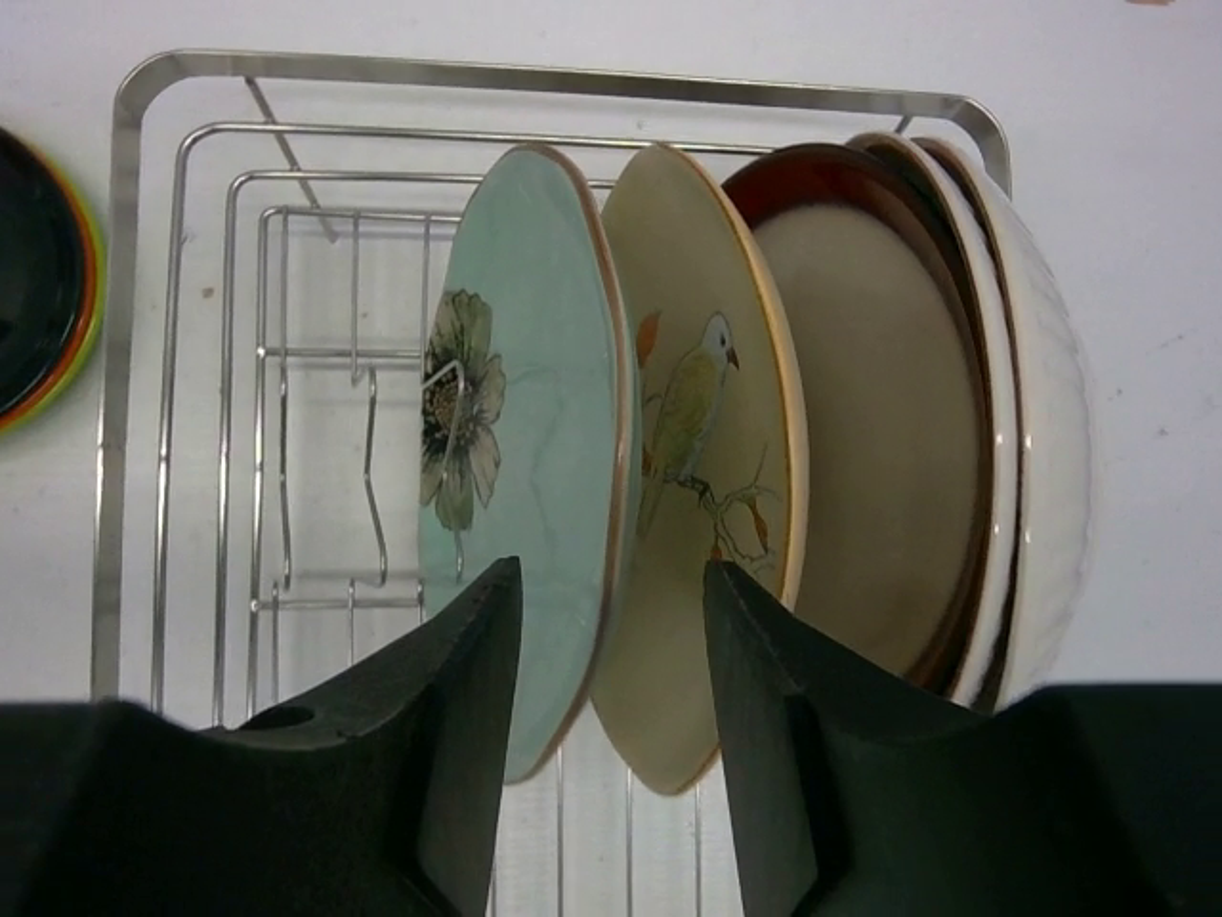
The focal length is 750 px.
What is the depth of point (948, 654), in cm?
17.6
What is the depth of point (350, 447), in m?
0.344
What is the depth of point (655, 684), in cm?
24.3
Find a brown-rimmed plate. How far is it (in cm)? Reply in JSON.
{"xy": [860, 421], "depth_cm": 21.5}
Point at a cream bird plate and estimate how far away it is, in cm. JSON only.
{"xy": [716, 440], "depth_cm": 22.3}
